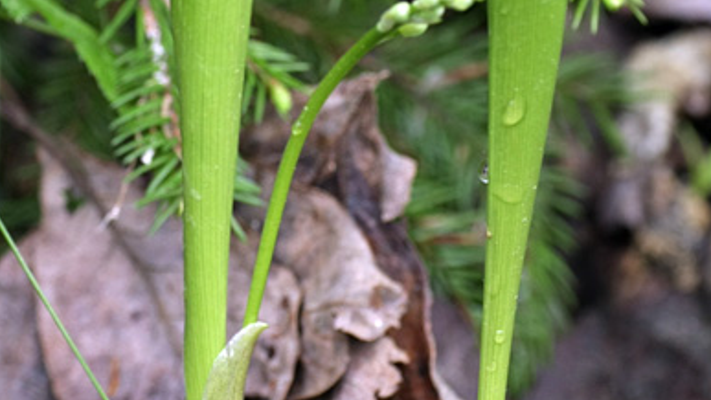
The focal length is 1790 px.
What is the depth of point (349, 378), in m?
0.252
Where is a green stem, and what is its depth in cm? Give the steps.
Location: (294, 160)
Opposite edges: (247, 318), (372, 28)
Size in pixels = √((372 − 247)² + (318 − 28)²) = 316 px
Physical size ≈ 3.5 cm
Depth = focal length × physical size ÷ size in pixels = 1790 × 3.5 ÷ 316 = 19.8 cm
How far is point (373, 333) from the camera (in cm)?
25.2
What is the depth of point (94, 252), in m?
0.280
